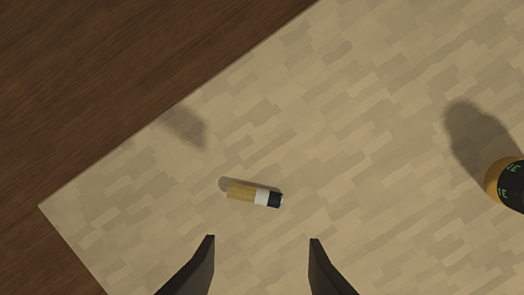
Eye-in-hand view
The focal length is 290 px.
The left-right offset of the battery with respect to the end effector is 0.7 centimeters left.
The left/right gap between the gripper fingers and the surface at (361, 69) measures 8.6 centimeters right.
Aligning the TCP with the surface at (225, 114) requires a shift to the left.
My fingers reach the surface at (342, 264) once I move 7.5 centimeters right, 6.9 centimeters down and 11.0 centimeters forward.
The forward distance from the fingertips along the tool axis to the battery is 9.7 centimeters.
